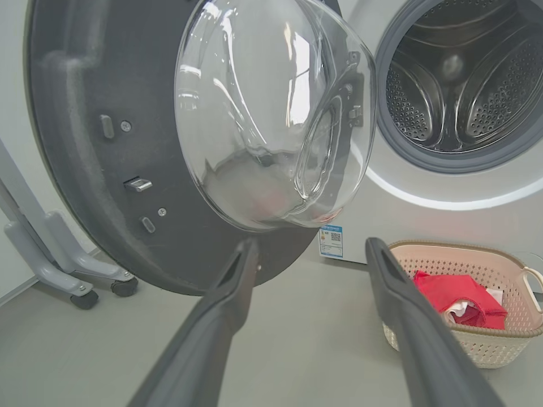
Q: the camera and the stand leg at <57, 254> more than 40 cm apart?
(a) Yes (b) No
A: (a) Yes
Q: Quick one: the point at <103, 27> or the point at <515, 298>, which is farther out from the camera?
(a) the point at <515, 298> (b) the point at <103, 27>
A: (a) the point at <515, 298>
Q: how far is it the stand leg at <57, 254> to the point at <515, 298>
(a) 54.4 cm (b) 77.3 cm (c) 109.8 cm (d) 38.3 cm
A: (c) 109.8 cm
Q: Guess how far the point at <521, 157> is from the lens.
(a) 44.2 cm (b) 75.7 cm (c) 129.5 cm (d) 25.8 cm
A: (a) 44.2 cm
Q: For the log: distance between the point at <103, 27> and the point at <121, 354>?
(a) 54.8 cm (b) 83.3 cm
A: (a) 54.8 cm
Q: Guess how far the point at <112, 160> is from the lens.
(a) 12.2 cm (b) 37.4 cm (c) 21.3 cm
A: (c) 21.3 cm
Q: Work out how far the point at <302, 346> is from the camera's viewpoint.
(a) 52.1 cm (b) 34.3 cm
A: (a) 52.1 cm
